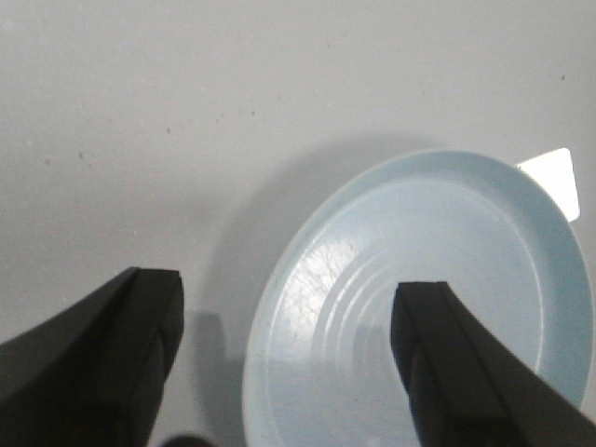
Tell me whether the spot at pixel <252, 381> is closer to the camera than the spot at pixel <488, 354>.
(A) Yes (B) No
B
In terms of distance to the camera, which is greater: the spot at pixel <507, 326> or the spot at pixel <137, 184>?
(A) the spot at pixel <507, 326> (B) the spot at pixel <137, 184>
A
Which is further off, the spot at pixel <480, 102> or the spot at pixel <274, 231>?
(A) the spot at pixel <480, 102> (B) the spot at pixel <274, 231>
A
